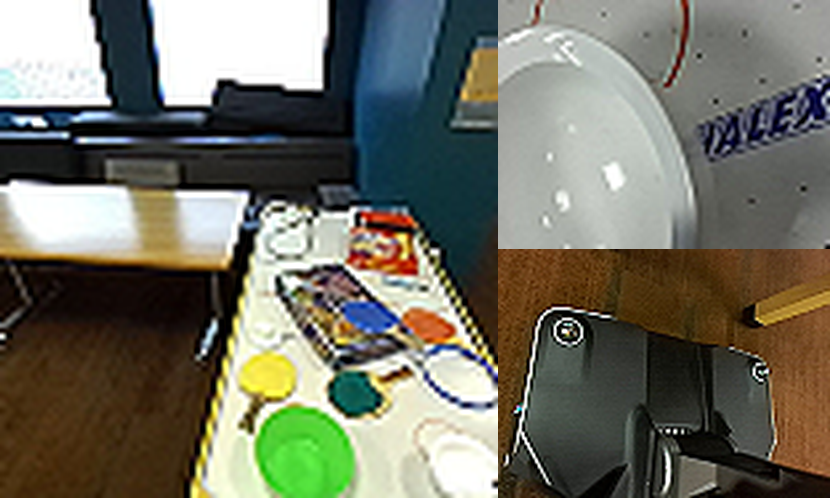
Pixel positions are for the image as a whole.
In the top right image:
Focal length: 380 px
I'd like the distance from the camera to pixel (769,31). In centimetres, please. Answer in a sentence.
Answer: Looking through the camera, pixel (769,31) is about 16.8 centimetres away.
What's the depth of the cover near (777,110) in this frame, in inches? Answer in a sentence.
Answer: Along the camera's viewing axis, the cover near (777,110) is 6.6 inches out.
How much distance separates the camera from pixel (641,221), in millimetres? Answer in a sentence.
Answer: From the viewpoint of this photo, pixel (641,221) is 191 millimetres away.
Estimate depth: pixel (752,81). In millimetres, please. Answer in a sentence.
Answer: The distance from the camera to pixel (752,81) is 173 millimetres.
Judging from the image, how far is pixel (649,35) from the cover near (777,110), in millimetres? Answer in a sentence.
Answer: As the crow flies, pixel (649,35) to the cover near (777,110) is 83 millimetres.
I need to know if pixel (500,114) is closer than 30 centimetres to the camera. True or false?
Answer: True
